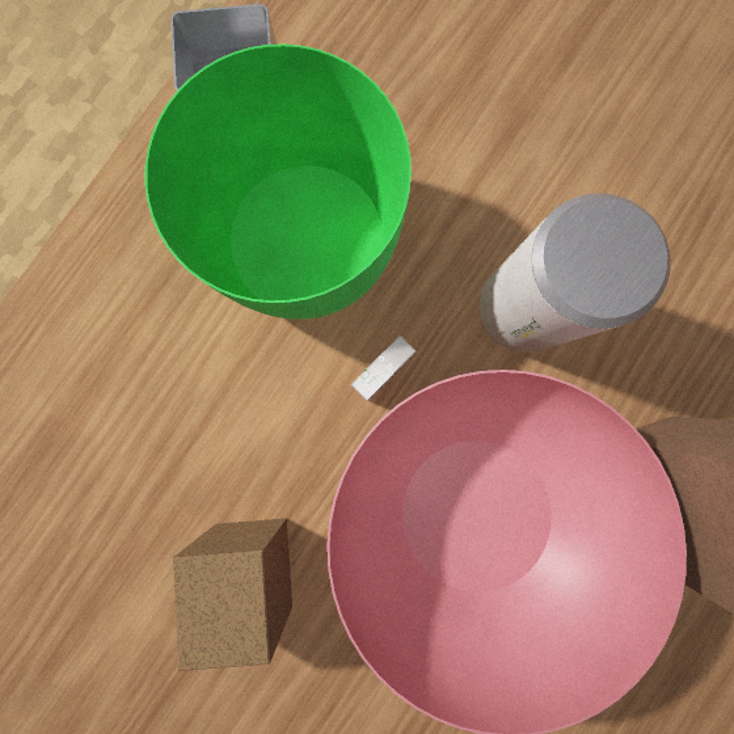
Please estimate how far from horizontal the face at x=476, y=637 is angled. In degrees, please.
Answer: 43
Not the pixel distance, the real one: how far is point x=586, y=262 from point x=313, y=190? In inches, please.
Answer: 8.2
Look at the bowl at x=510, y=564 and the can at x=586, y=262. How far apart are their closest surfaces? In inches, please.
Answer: 0.8
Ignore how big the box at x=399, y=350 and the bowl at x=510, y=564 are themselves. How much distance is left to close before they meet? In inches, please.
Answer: 0.5
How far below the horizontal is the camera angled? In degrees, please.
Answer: 86
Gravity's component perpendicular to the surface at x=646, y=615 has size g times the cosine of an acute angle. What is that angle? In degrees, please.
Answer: 80
